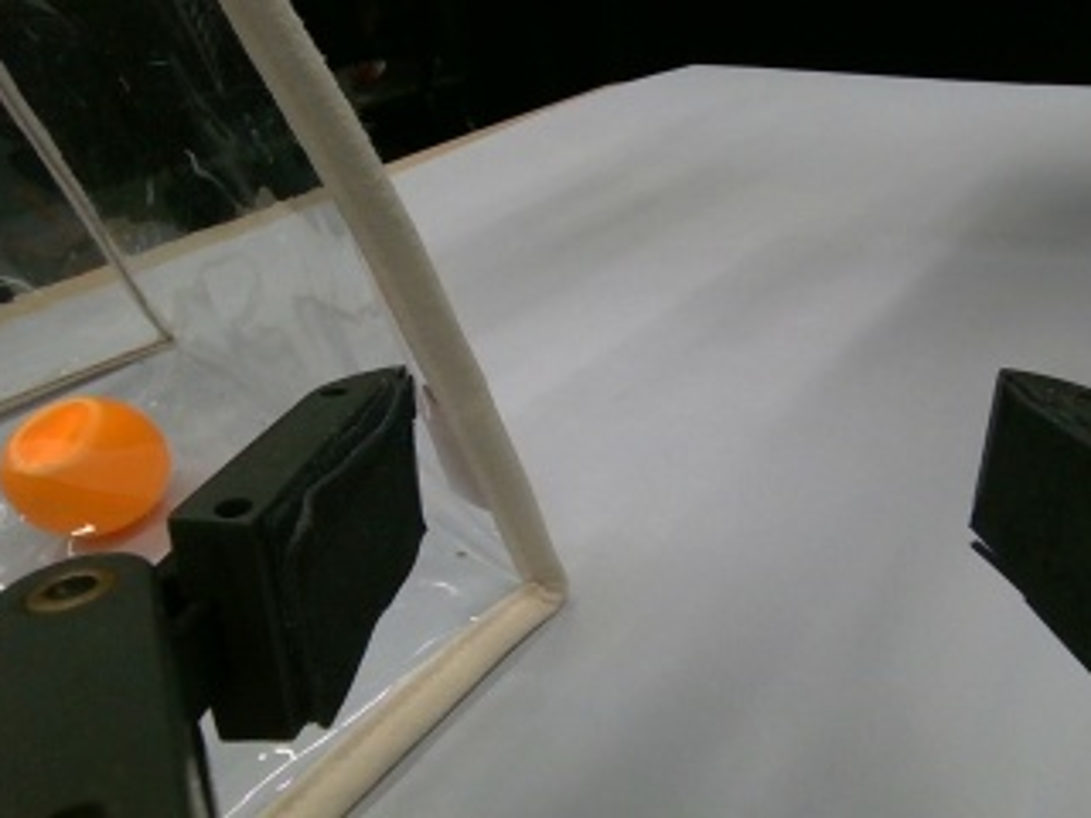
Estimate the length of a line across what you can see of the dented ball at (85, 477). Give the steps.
True size ≈ 4.1 cm
Edge pixels: (85, 397), (85, 540)
Apparent size = 540 - 397 = 143 px
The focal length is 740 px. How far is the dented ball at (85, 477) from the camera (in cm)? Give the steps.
Distance = focal length · true size / apparent size = 740 · 4.1 / 143 = 21.2 cm
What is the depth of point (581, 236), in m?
0.381
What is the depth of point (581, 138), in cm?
53.4
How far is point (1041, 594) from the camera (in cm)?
8.8
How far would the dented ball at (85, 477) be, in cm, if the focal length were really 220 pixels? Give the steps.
Distance = focal length · true size / apparent size = 220 · 4.1 / 143 = 6.3 cm
